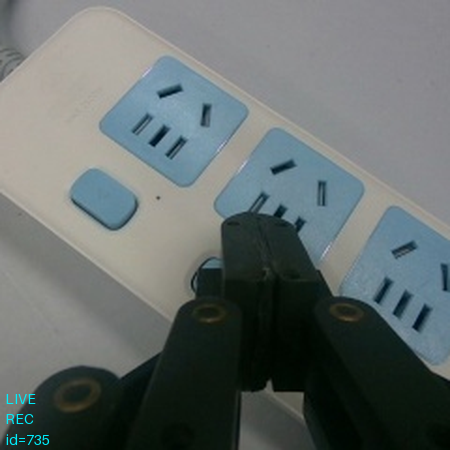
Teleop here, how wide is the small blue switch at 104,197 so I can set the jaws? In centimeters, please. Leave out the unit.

1.3

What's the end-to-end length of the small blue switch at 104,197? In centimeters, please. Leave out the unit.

1.9

